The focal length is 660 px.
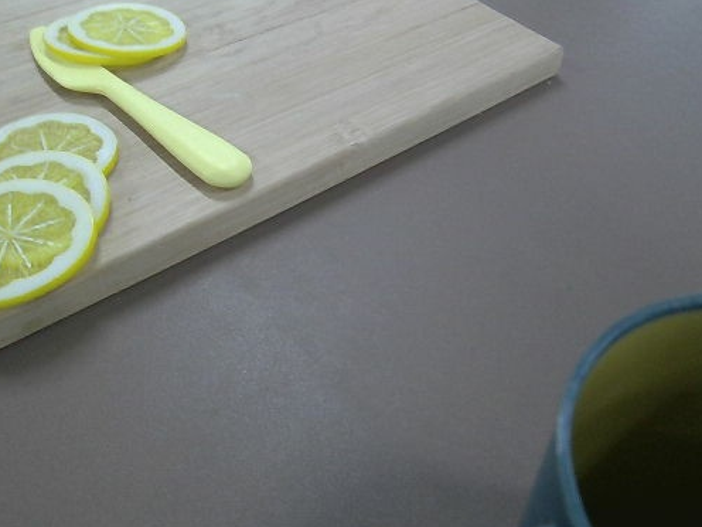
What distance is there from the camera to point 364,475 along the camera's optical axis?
0.676 feet

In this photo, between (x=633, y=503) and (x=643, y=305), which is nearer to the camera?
(x=633, y=503)

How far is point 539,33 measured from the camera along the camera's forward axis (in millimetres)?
403

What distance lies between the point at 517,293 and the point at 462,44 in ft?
0.538

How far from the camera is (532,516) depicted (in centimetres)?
13.0

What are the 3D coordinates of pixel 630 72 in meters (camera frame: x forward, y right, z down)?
(0.374, 0.159, -0.108)

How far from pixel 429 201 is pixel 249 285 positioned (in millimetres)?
90

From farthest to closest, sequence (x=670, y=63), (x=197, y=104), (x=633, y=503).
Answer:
(x=670, y=63), (x=197, y=104), (x=633, y=503)

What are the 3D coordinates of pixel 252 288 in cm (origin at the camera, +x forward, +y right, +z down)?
(25.9, -3.9, 1.0)

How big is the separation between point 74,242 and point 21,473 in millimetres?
81

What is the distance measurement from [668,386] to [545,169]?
18.1 centimetres

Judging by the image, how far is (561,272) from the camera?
26.8cm

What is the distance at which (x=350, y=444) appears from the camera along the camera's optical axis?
0.213 meters

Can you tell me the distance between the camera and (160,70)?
13.17 inches

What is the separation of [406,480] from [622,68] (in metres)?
0.284

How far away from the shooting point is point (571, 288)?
261 mm

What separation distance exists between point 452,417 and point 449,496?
28 millimetres

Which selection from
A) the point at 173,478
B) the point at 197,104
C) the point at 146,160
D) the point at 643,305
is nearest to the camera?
the point at 173,478

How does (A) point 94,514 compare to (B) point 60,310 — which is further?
(B) point 60,310

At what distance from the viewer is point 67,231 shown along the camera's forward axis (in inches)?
9.61

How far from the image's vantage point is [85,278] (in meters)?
0.240

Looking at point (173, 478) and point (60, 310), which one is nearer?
point (173, 478)

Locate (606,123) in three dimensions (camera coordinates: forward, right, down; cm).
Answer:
(33.9, 13.2, -7.2)
